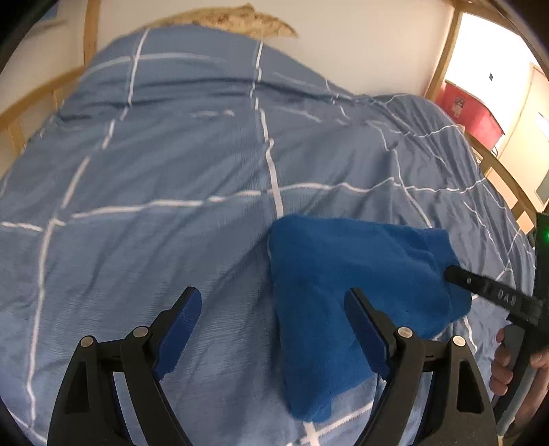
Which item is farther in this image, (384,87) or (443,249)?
(384,87)

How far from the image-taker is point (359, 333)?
0.086 meters

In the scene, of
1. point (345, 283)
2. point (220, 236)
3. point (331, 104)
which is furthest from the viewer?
point (331, 104)

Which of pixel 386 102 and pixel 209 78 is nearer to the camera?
pixel 209 78

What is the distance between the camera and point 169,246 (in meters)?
0.202

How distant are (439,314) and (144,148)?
45.1 centimetres

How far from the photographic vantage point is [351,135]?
388mm

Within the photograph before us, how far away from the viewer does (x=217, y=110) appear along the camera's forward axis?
0.396 m

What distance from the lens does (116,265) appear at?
0.177 m

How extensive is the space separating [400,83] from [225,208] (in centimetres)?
124.5

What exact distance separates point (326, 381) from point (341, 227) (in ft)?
0.465

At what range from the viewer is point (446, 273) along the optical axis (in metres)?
0.167

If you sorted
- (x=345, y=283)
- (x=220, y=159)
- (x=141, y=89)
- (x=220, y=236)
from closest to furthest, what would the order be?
(x=345, y=283), (x=220, y=236), (x=220, y=159), (x=141, y=89)

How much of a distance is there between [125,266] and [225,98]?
444 millimetres

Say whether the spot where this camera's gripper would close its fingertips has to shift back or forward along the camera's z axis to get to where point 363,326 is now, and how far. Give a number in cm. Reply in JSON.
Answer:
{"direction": "back", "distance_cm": 4.7}

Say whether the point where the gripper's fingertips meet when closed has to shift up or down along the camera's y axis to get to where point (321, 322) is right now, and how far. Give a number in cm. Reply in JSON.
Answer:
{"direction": "down", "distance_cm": 3.6}

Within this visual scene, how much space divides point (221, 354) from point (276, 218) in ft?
0.518

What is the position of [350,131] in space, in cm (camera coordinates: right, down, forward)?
(17.3, -22.4, 40.2)

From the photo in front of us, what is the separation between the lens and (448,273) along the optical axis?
165 millimetres

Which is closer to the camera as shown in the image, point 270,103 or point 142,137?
point 142,137

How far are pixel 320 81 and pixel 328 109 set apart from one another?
0.201m

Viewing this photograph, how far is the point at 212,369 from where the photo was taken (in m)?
0.146

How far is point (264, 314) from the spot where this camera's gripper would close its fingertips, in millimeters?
72

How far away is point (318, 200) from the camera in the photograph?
0.916 ft

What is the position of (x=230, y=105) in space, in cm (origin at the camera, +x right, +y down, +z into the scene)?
(-9.7, -29.7, 41.8)

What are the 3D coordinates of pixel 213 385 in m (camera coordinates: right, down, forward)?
(-0.049, 0.127, 0.138)

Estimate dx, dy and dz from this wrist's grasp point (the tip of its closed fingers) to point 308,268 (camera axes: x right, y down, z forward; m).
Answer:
(0.032, -0.005, 0.047)
